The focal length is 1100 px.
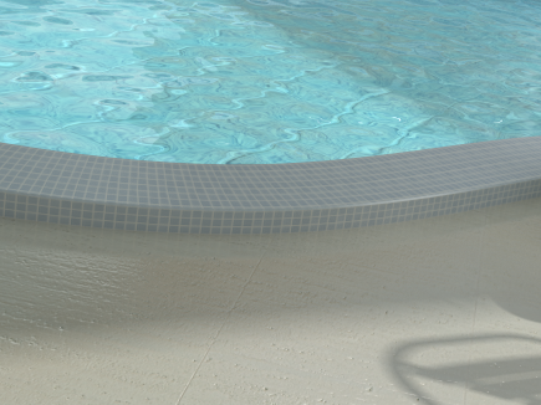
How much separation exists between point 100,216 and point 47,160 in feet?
1.07

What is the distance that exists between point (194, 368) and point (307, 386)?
264mm

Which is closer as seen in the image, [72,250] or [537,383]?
[537,383]

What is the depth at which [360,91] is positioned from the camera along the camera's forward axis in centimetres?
570

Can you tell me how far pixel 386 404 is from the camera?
2564 millimetres

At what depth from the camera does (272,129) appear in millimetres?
4962

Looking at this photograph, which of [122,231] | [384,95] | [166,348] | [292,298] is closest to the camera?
[166,348]

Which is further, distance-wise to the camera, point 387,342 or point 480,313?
point 480,313

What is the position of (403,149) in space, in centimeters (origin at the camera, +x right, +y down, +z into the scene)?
(60, -24, 495)

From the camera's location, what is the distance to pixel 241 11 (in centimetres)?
693

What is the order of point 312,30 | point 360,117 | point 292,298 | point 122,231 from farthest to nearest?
point 312,30 → point 360,117 → point 122,231 → point 292,298

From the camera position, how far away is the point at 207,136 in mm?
4777

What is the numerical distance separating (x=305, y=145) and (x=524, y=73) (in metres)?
2.23

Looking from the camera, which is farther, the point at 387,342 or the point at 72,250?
the point at 72,250

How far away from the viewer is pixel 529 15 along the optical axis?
8.13 m

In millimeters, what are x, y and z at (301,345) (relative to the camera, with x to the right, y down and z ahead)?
(79, 351, 2758)

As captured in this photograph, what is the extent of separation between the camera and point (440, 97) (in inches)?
228

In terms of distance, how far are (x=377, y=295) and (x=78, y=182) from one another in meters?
0.94

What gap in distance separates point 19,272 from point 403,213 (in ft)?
4.04

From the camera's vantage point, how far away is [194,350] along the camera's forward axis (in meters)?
2.68

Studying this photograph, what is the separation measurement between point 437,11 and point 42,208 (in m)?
5.12

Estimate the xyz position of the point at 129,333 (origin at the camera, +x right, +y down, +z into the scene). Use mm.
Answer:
(-331, 309, 2716)

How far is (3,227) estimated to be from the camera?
315 cm
